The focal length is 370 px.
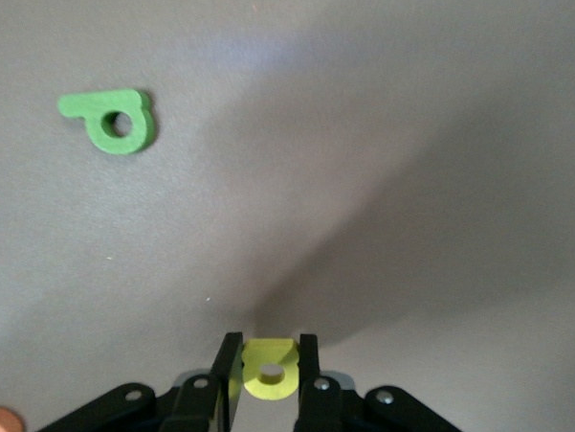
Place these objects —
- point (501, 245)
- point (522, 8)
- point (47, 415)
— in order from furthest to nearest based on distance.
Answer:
point (47, 415), point (501, 245), point (522, 8)

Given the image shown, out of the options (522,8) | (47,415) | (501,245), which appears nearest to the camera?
(522,8)

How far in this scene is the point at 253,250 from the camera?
16.6cm

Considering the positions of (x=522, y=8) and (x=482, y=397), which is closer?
(x=522, y=8)

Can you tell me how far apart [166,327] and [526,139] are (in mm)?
181

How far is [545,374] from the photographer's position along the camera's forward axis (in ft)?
0.586

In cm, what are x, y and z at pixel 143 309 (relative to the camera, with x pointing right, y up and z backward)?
(-6.8, -4.4, -17.4)

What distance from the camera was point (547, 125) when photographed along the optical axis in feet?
0.499

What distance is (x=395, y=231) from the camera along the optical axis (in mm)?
163

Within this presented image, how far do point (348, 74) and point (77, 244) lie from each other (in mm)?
139

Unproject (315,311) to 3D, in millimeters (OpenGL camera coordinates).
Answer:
(13, -45, -173)

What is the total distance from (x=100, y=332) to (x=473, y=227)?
180 mm

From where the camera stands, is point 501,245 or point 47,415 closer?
point 501,245

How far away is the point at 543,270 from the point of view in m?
0.167

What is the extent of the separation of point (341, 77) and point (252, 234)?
76 millimetres

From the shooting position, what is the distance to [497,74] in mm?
148

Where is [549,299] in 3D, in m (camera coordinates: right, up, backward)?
(0.124, -0.039, -0.170)

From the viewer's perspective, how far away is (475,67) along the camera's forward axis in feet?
0.485

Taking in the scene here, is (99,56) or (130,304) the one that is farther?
(130,304)

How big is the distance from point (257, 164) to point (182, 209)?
3.9cm

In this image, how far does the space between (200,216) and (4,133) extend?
8.8cm

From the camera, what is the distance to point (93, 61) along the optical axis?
0.150 metres

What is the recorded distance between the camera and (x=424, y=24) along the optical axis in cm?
14.4
